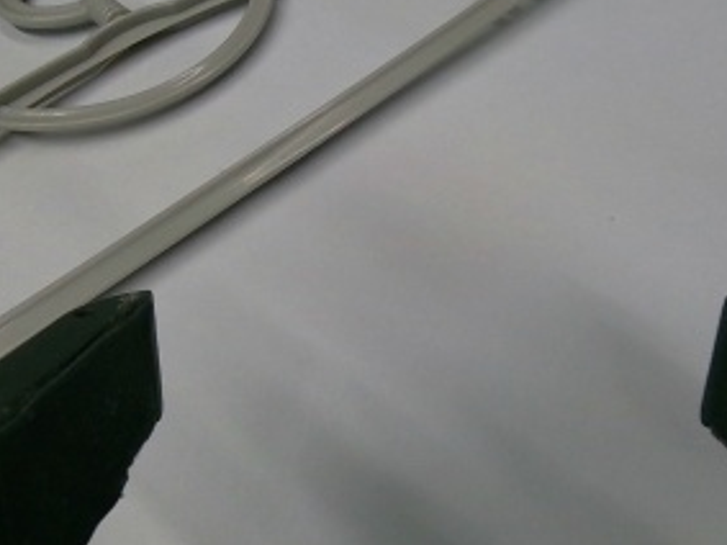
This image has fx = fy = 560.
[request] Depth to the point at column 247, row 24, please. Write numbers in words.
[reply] twenty-two centimetres
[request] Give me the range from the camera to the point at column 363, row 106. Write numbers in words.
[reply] nineteen centimetres
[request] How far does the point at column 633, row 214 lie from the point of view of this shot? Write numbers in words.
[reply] sixteen centimetres
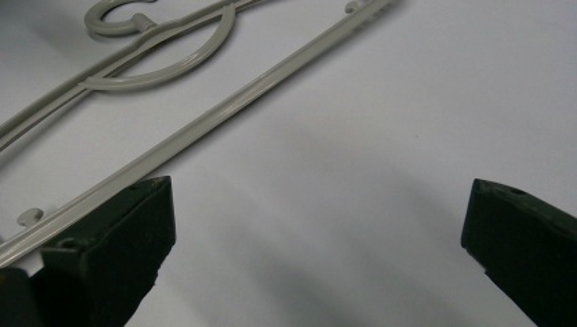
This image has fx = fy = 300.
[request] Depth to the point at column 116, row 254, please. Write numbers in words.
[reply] six centimetres
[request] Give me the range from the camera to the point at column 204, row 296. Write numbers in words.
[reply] thirteen centimetres
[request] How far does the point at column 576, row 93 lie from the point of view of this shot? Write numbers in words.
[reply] seventeen centimetres
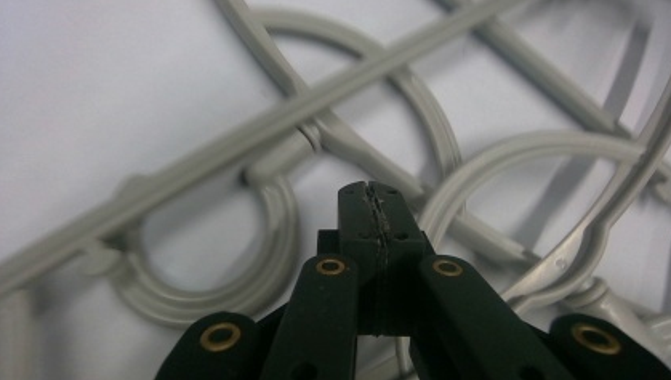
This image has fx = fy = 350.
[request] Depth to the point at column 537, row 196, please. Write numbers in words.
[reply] fifteen centimetres
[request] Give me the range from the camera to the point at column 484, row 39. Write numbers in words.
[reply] seventeen centimetres
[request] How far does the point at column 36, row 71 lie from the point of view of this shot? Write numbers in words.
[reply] fourteen centimetres
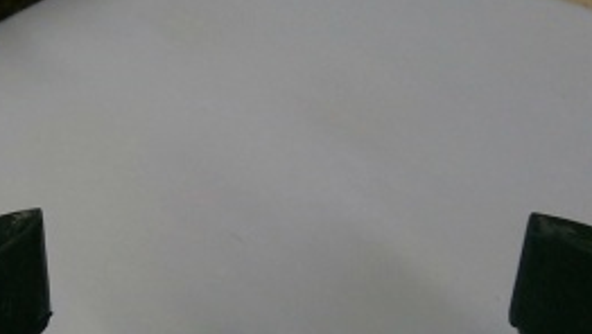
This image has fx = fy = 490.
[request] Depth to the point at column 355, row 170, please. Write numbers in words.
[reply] twenty-seven centimetres
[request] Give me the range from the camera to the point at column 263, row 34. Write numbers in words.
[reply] thirty-five centimetres
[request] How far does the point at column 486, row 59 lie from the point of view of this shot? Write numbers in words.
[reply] thirty-four centimetres
